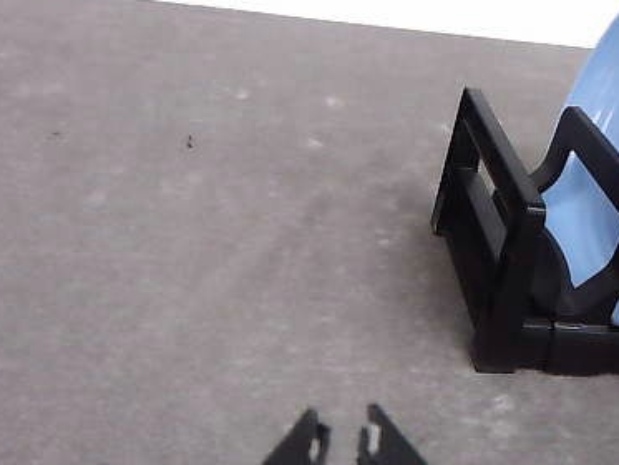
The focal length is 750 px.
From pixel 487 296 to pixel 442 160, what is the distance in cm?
19.1

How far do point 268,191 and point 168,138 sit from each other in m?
0.08

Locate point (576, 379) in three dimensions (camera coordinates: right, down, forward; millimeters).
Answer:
(114, 63, 316)

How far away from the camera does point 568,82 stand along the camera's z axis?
2.116ft

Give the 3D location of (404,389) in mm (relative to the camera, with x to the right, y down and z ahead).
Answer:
(38, 63, 299)

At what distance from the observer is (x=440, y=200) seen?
0.41m

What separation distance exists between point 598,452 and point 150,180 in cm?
26.7

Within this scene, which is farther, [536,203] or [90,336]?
[90,336]

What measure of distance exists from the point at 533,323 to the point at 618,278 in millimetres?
39

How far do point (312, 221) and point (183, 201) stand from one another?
2.74 inches

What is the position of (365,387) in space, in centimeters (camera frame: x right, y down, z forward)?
(2.2, 6.2, 29.8)

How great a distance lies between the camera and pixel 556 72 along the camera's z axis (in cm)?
66.4

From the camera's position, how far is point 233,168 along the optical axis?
0.44m

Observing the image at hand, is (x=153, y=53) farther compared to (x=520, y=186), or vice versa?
(x=153, y=53)

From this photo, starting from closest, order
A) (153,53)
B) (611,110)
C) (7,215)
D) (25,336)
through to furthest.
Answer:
1. (25,336)
2. (7,215)
3. (611,110)
4. (153,53)

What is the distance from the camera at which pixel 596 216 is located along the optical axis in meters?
0.36

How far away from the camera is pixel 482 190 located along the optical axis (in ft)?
1.18

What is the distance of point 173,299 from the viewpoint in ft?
1.09

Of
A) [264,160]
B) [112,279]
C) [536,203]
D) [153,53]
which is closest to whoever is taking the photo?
[536,203]

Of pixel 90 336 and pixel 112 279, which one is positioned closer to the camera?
pixel 90 336

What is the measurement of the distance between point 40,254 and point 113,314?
57mm

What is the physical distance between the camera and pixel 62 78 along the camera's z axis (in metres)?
0.53

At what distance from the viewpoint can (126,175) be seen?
16.60 inches
